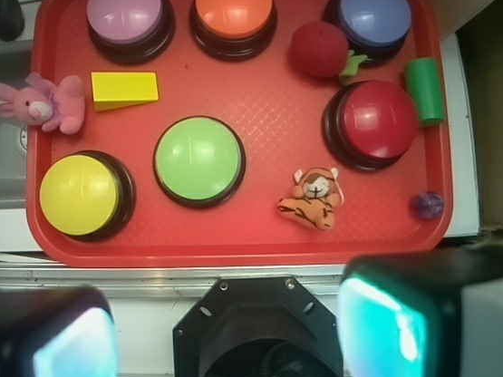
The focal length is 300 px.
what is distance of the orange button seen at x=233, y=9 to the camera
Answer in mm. 261 mm.
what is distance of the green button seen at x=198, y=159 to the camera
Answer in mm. 253 mm.
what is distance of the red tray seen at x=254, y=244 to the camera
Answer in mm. 288 mm.
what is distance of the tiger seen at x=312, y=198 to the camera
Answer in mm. 265 mm.
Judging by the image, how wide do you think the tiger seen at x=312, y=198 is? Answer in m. 0.042 m.
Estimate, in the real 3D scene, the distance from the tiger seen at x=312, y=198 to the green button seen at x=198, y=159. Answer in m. 0.105 m.
